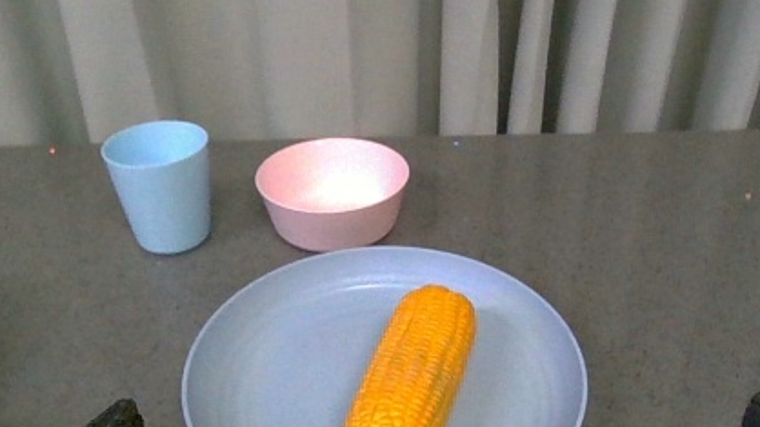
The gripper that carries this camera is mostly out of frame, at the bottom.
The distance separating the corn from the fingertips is 10.2 inches.
